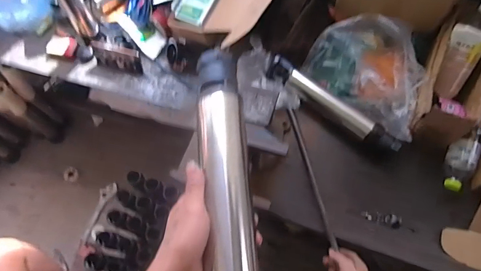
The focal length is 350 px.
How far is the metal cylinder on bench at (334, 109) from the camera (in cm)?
83.6
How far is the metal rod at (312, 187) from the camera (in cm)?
83.1
